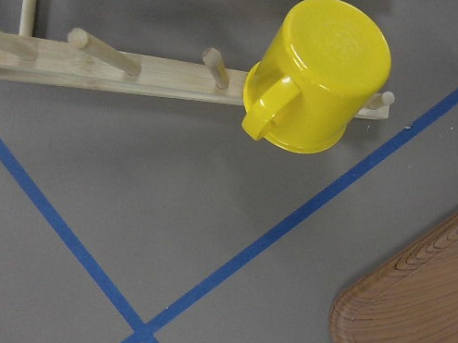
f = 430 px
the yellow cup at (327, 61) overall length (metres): 0.093
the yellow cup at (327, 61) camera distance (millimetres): 227
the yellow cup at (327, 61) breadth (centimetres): 6.2
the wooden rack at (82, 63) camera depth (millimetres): 258
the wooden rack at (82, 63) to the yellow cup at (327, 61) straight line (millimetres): 146
